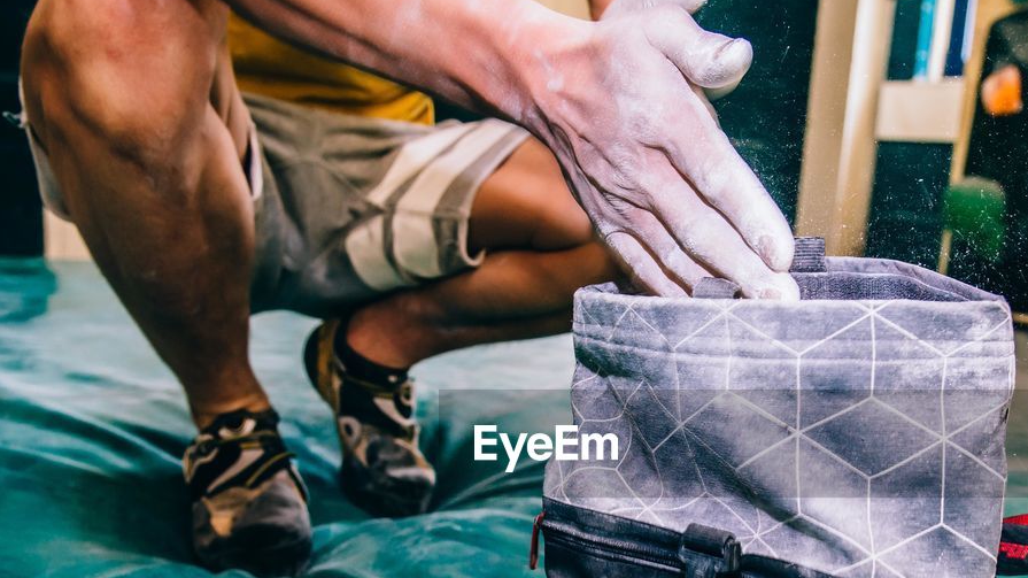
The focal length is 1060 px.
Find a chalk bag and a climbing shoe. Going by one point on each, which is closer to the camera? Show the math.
Chalk bag: pixel (780, 575), depth ≈ 47.6 cm
Climbing shoe: pixel (371, 425), depth ≈ 98.6 cm
Compare the depths: 47.6 < 98.6
Answer: chalk bag
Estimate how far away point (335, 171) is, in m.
0.99
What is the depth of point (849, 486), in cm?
47.3
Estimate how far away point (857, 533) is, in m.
0.47
